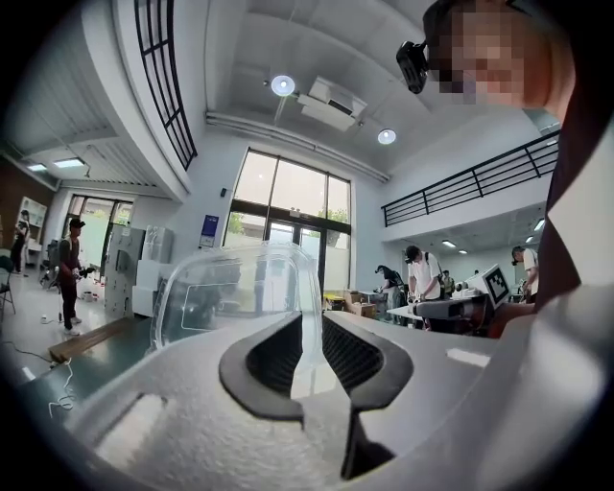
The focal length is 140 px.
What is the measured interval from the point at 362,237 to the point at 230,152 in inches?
173.84

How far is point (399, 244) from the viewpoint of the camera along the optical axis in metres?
4.972

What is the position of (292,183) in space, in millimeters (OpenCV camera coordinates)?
(-525, -1653, 4010)

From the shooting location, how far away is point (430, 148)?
332.4 cm

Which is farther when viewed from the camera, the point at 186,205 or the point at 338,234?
the point at 338,234

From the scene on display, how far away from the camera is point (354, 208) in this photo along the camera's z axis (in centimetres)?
446.0

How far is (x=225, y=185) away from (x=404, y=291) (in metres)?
5.030

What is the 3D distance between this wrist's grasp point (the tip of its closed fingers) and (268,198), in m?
3.858

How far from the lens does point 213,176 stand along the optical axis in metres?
2.852

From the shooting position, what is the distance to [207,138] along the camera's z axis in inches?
112.42

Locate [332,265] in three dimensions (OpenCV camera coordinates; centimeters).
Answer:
(64.7, 72.4, 412.4)

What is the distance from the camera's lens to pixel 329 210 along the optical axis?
14.345 ft

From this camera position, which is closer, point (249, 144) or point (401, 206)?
point (249, 144)

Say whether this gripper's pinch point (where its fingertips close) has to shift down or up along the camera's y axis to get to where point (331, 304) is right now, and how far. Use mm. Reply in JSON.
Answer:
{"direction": "down", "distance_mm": 1661}

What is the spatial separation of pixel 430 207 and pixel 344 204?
2649 millimetres

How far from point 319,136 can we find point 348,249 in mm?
3759

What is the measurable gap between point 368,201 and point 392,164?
1.916 metres

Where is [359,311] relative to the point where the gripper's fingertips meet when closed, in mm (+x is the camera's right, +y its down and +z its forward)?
(1173, 1658, 3058)

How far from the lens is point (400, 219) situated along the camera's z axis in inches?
167.10

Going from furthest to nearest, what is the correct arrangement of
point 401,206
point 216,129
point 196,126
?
point 401,206 → point 216,129 → point 196,126

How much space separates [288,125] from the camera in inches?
142.09

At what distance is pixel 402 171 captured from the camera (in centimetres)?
430.4

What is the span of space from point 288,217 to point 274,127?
252.1 centimetres

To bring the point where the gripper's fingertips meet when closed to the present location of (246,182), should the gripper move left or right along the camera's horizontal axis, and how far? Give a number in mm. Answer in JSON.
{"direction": "left", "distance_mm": 1682}

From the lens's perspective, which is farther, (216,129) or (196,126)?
(216,129)

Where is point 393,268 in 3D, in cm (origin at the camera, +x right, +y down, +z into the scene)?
(295.5, 98.3, 463.9)

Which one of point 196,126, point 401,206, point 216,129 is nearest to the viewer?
point 196,126
